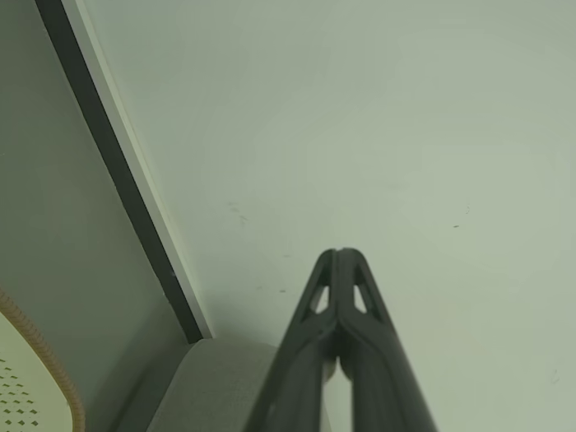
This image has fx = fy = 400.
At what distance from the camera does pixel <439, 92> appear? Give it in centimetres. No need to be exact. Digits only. 56
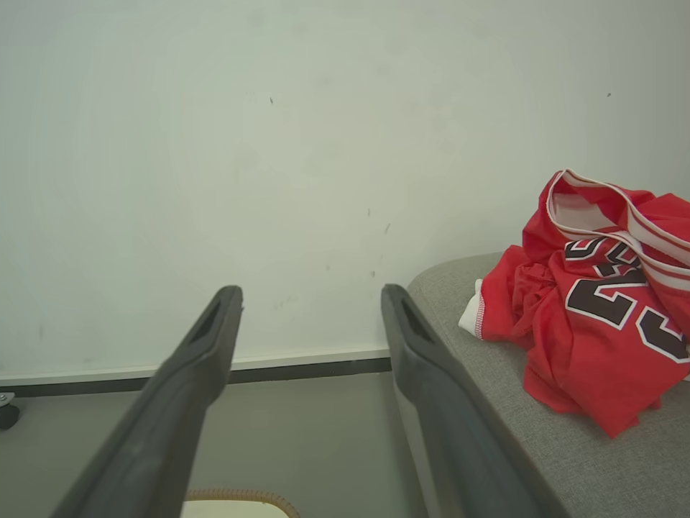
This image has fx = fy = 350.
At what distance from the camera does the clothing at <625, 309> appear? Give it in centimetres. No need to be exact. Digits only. 26
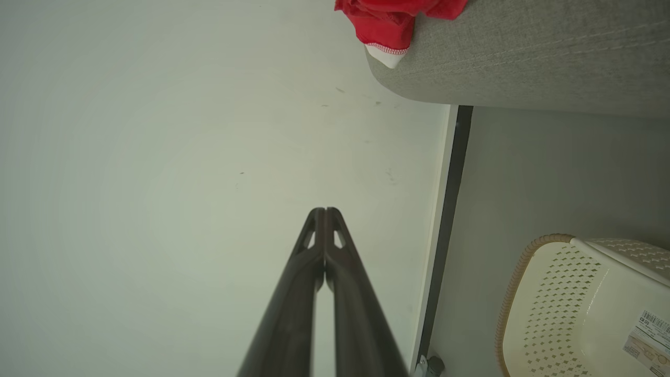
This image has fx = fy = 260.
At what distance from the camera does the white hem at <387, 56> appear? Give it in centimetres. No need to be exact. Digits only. 27
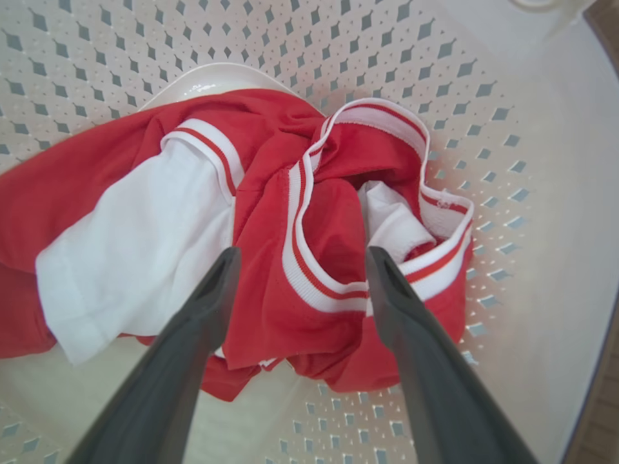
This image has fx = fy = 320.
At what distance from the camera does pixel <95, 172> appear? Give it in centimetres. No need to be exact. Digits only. 16
